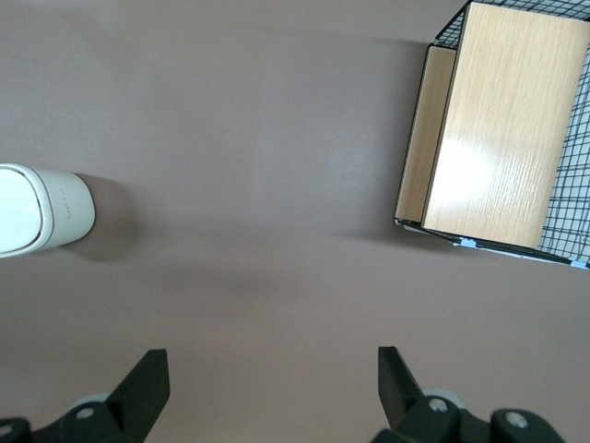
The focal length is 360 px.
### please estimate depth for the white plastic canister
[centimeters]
Roughly 49.5 centimeters

